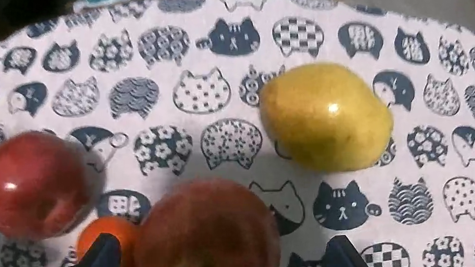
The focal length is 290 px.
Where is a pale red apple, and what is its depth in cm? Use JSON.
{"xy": [207, 234], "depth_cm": 11.8}
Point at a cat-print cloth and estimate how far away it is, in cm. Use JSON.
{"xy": [448, 149], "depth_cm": 18.1}
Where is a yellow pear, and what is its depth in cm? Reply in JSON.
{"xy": [325, 116], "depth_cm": 14.4}
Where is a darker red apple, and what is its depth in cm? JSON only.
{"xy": [35, 185], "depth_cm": 13.1}
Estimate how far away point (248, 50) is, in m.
0.210
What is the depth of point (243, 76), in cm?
20.8
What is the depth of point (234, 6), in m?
0.211
